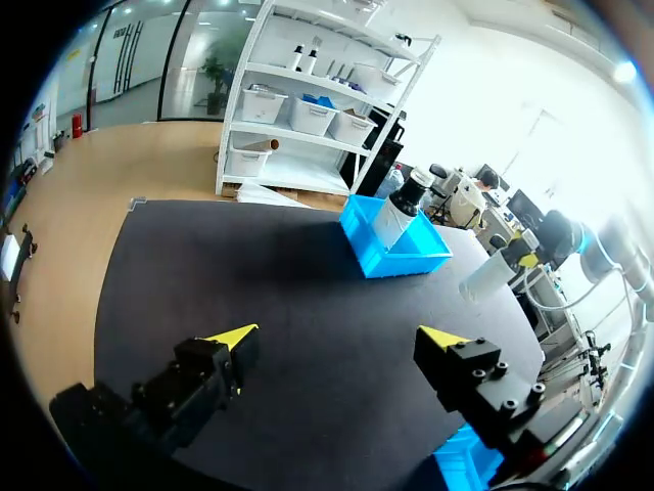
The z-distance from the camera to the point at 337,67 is 47.6 inches.
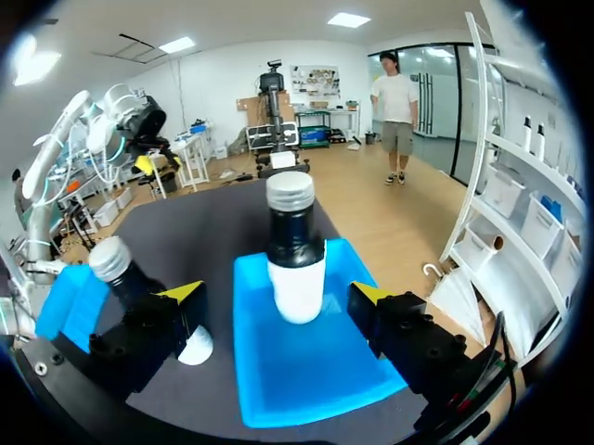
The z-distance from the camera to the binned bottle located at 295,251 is 6.9 inches.
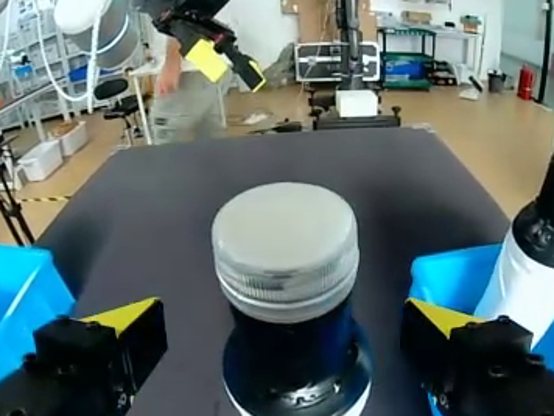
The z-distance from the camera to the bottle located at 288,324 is 3.2 inches.
